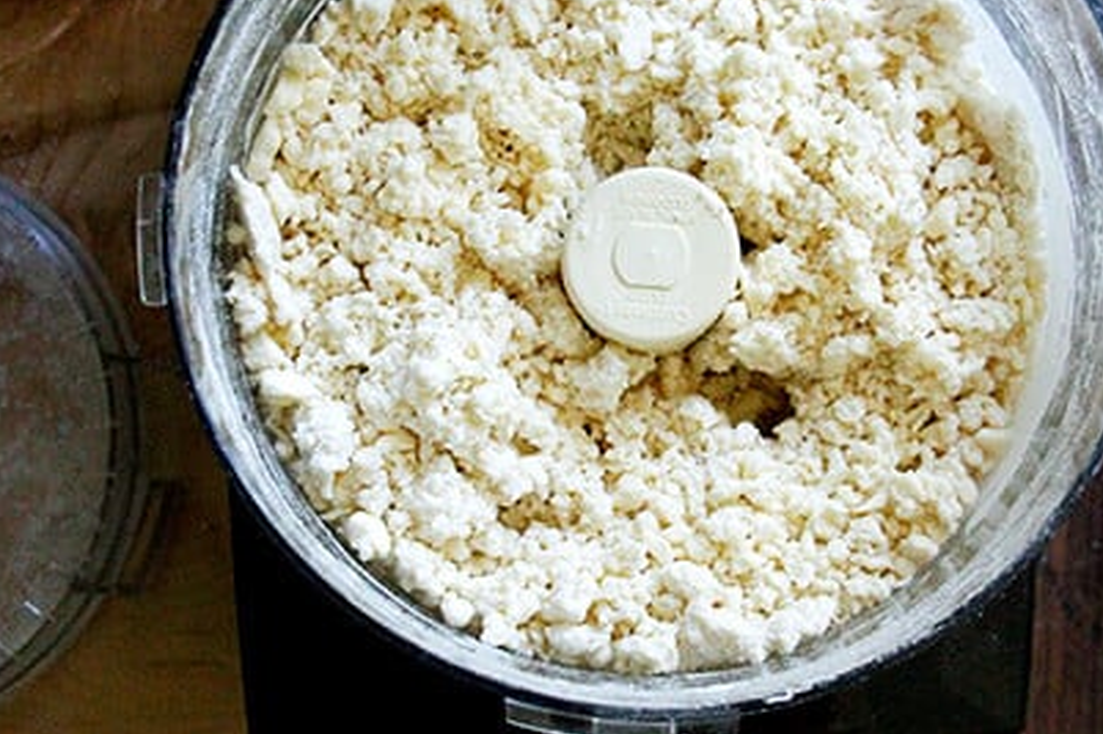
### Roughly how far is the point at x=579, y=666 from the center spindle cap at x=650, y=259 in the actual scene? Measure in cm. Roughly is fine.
9 cm

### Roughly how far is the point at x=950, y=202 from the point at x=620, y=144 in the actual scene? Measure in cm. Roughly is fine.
8 cm

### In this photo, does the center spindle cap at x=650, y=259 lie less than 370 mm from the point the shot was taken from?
no

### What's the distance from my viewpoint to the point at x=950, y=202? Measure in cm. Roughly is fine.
62 cm

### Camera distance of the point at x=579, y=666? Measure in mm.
598 mm

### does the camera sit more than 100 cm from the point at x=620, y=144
no

